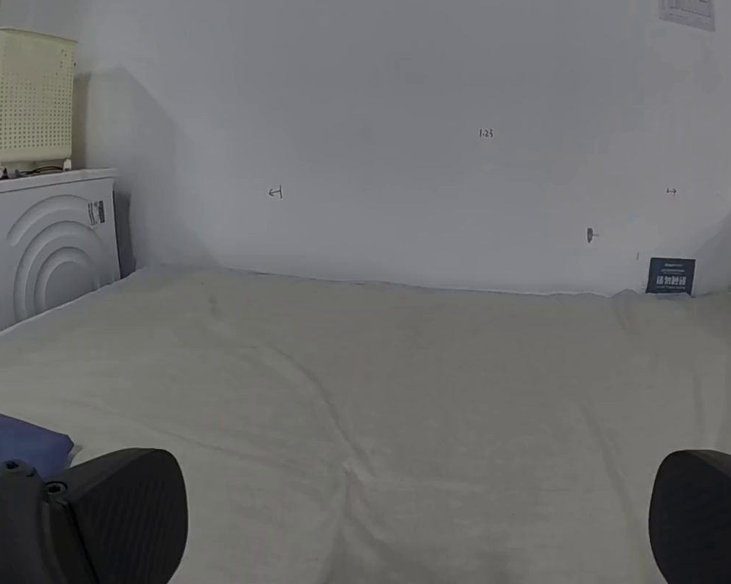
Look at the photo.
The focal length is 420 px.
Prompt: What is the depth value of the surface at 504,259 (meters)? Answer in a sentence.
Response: The distance between the lens and the surface at 504,259 is 1.197 m.

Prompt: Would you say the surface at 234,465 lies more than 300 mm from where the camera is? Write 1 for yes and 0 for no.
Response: 1

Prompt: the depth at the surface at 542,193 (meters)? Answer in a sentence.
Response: From where the picture was taken, the surface at 542,193 is about 1.120 m away.

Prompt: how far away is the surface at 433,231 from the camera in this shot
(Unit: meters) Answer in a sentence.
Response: The distance between the lens and the surface at 433,231 is 1.218 m.

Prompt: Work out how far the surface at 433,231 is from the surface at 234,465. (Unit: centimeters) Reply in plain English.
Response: Straight-line distance, the surface at 433,231 to the surface at 234,465: 91.5 cm.

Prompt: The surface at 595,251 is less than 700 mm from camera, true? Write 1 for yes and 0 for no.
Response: 0

